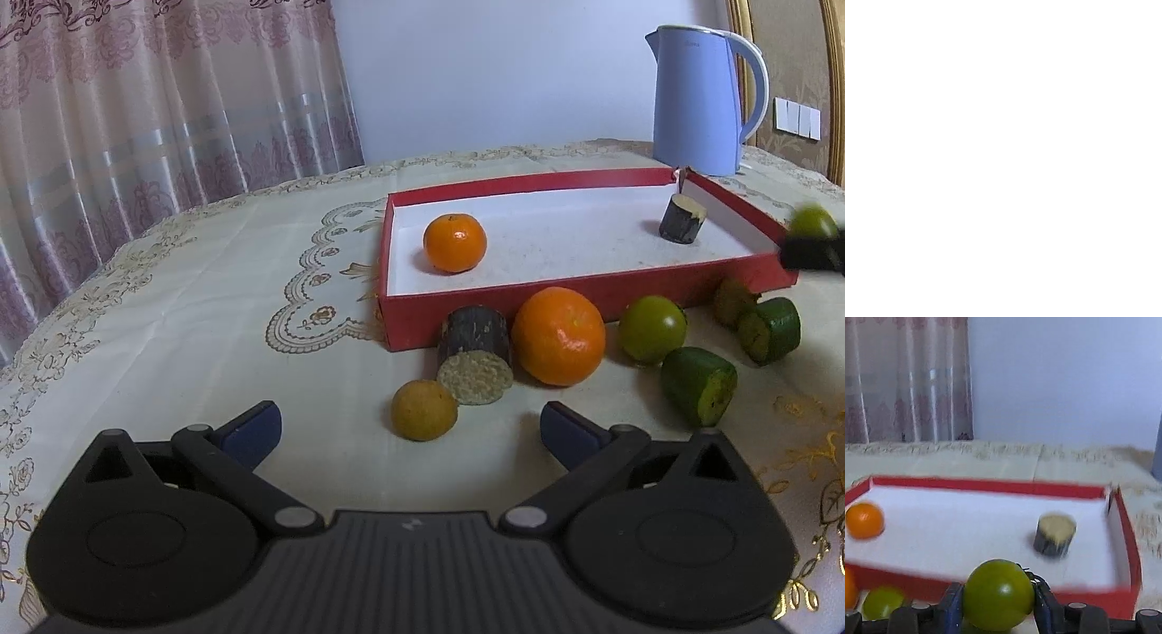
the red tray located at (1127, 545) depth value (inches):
10.6
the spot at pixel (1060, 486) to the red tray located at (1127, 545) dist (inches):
5.0
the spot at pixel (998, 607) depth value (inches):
4.8
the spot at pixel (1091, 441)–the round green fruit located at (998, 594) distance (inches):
44.5
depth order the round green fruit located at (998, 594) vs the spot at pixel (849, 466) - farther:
spot at pixel (849, 466)
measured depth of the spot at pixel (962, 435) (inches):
58.3
